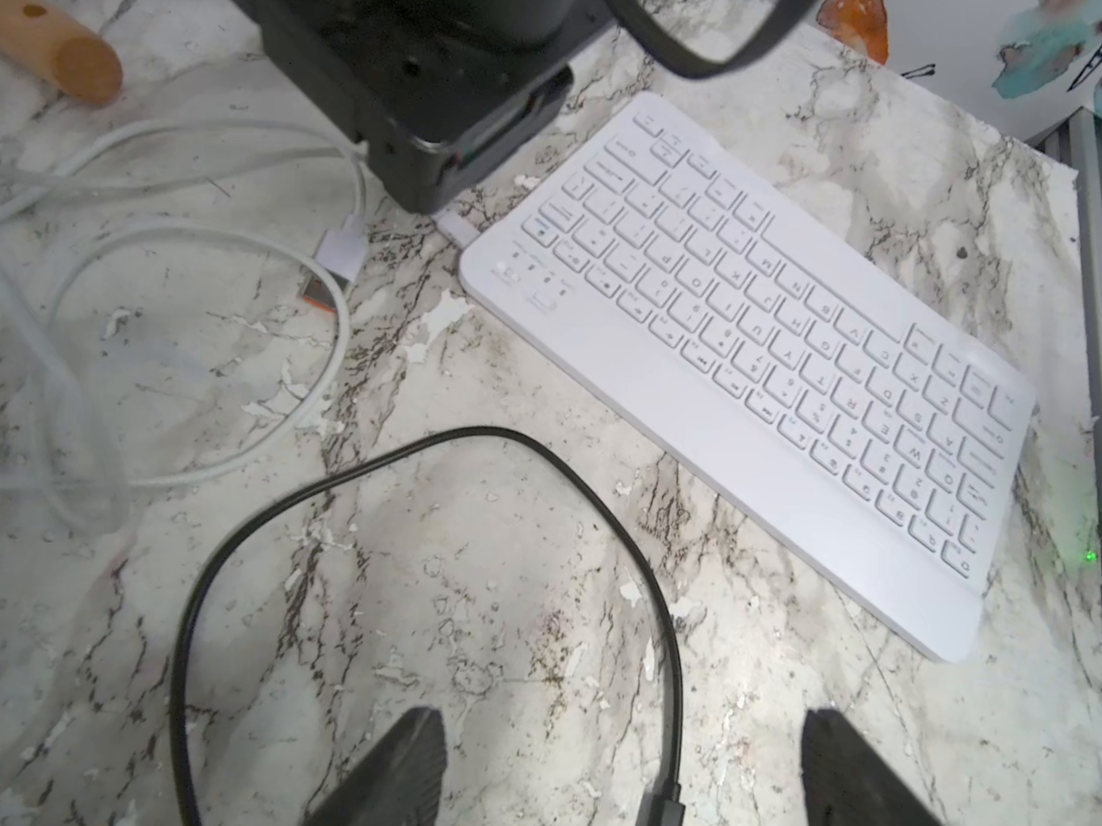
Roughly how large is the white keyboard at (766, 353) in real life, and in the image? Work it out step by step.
Real size: about 24.9 cm
Endpoints: (545, 181), (998, 533)
Apparent size = sqrt((998 - 545)^2 + (533 - 181)^2) = 574 px
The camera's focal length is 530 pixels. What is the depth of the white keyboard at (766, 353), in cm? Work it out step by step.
Depth = focal length * real size / apparent size = 530 * 24.9 / 574 = 23.0 cm
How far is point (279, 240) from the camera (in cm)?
20.4
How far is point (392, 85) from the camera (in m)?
0.117
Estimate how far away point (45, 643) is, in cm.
14.7
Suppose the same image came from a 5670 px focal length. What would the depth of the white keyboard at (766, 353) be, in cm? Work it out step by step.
Depth = focal length * real size / apparent size = 5670 * 24.9 / 574 = 246.0 cm
